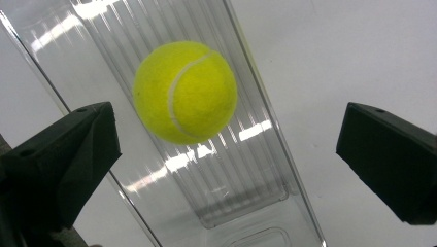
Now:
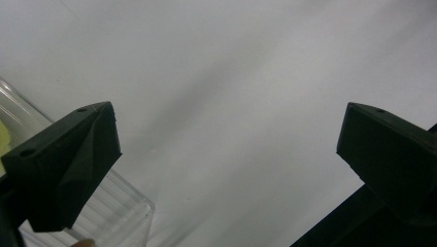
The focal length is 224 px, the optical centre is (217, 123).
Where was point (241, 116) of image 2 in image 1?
hidden
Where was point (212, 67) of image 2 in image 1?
[397, 93]
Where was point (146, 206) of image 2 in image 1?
[283, 192]
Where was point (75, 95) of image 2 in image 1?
[276, 78]
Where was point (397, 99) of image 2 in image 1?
out of view
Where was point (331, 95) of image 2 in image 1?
out of view
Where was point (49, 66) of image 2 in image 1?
[269, 46]
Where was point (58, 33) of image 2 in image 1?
[290, 20]
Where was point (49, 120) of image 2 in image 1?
[244, 93]
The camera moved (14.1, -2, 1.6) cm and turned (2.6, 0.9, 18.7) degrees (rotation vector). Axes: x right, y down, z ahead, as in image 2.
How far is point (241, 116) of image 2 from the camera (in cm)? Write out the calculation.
Same point in image 1: hidden, so can't triangulate
Depth by eye ≈ 19.0 cm
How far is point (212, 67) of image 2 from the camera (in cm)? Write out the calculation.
Same point in image 1: (397, 93)
Lens distortion: small
With the camera's turn undone = (397, 93) rotated by (-2.6, -0.9, -18.7) degrees = (372, 49)
Disparity in x = 372 - 212 = 160 px
Pixels from centre = 372 - 217 = 155 px
Depth = (focal length · move right - pixels from centre · move ahead) / disparity = (224 · 14.1 - 155 · 1.6) / 160 = (3158.4 - 248) / 160 = 2910.4 / 160 = 18.2 cm
